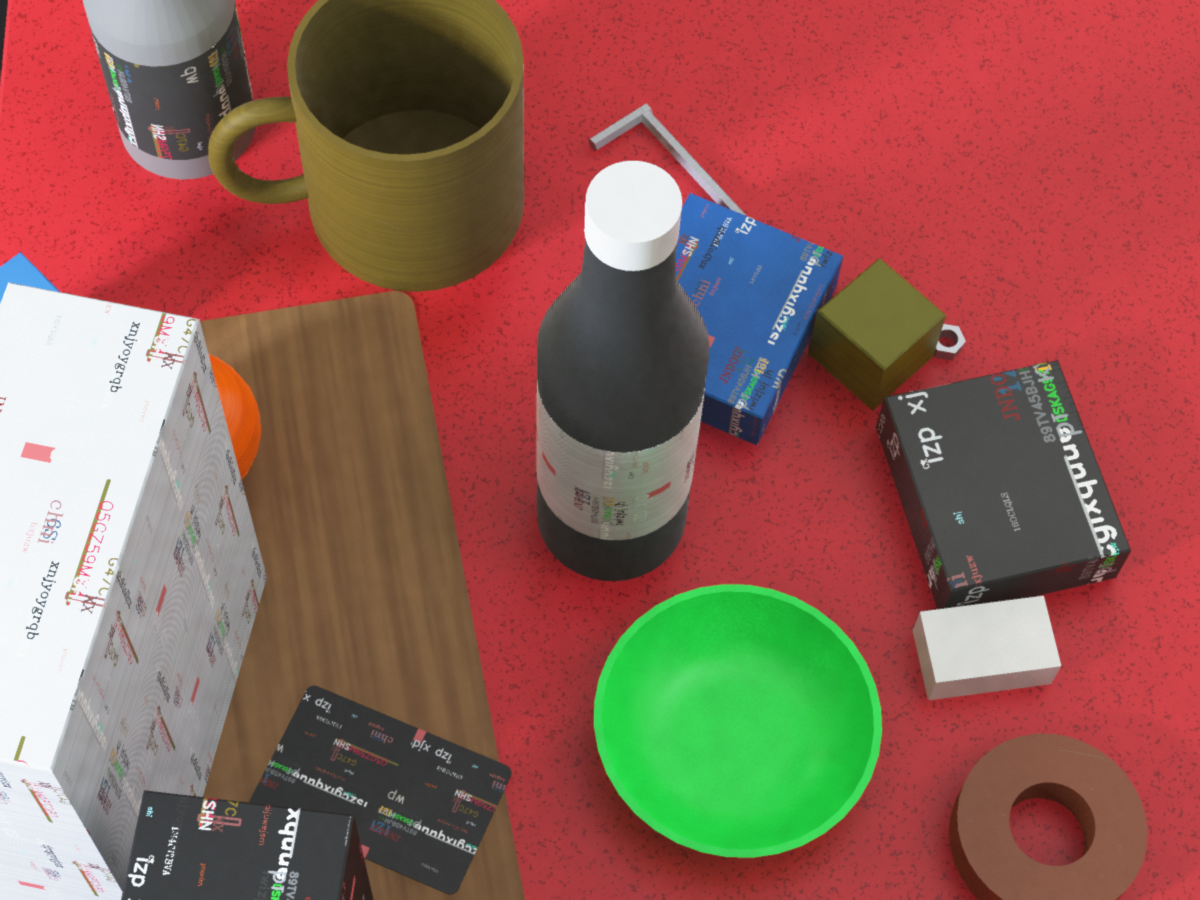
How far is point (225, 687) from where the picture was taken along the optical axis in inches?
34.31

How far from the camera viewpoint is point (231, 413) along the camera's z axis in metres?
0.886

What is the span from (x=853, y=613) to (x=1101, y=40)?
30.5cm

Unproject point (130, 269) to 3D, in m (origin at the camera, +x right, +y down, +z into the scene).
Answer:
(-0.197, -0.076, 0.971)

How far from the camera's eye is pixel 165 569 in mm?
744

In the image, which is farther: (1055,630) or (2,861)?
(1055,630)

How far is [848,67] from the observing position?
1.027 metres

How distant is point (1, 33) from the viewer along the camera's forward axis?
197.2 cm

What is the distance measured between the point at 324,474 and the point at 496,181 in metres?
0.136

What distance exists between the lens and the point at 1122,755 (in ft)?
2.911

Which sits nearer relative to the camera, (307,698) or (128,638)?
(128,638)

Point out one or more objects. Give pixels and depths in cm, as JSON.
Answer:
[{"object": "mug", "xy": [403, 107], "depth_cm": 100.3}]

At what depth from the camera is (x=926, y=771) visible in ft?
2.895

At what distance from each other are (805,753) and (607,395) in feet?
0.598

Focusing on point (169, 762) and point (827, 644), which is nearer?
point (169, 762)

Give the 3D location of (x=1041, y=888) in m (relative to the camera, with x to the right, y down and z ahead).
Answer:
(0.161, 0.160, 0.844)

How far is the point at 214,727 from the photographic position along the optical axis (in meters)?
0.866

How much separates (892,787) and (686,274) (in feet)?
0.738
